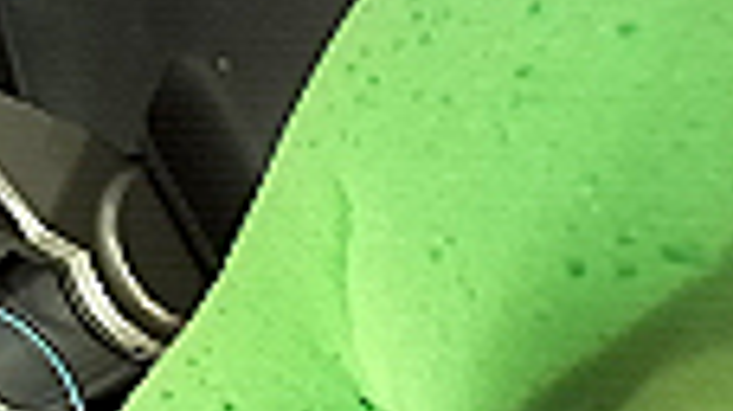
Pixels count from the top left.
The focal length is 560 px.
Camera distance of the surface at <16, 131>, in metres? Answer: 0.286
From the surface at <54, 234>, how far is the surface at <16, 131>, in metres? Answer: 0.061
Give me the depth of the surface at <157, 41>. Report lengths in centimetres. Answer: 36.3
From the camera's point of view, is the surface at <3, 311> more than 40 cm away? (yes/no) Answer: no
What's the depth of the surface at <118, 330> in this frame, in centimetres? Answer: 28.9
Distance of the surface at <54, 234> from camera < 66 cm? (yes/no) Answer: yes
